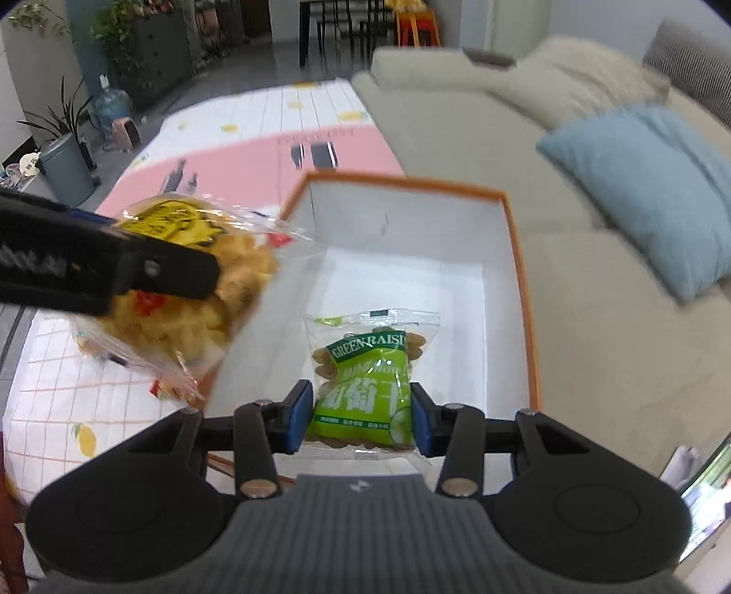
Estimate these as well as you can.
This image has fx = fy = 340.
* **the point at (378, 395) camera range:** 11.7 centimetres
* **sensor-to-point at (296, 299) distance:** 35.0 centimetres
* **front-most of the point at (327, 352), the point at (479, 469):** the point at (479, 469)
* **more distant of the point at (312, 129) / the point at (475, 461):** the point at (312, 129)
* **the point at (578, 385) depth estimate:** 28.4 centimetres
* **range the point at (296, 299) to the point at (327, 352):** 22.5 centimetres
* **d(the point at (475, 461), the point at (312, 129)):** 74.2 centimetres
